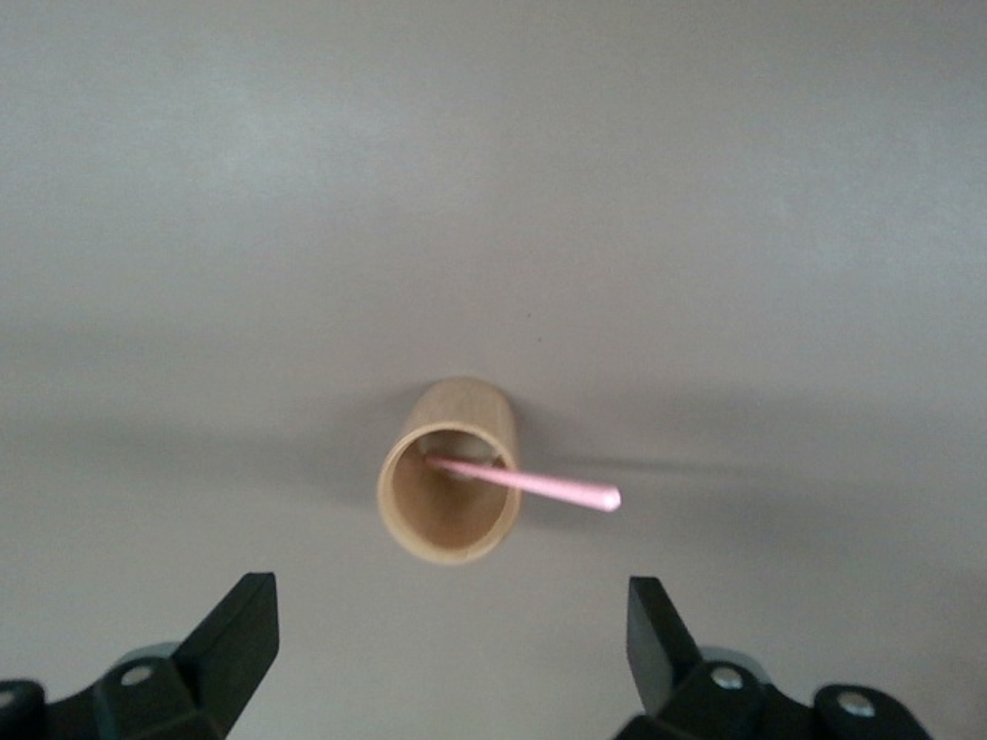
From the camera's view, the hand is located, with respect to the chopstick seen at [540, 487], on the left.
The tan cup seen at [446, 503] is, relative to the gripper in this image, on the left.
